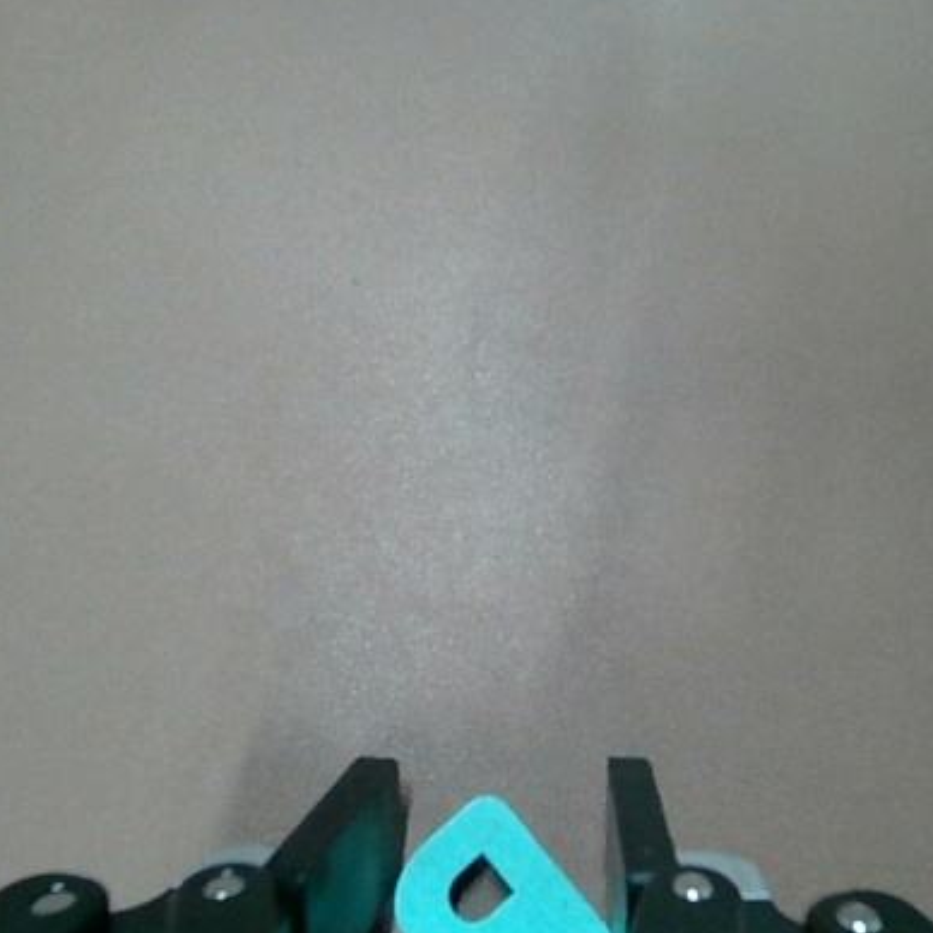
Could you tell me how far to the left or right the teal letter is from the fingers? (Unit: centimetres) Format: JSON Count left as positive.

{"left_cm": -0.2}

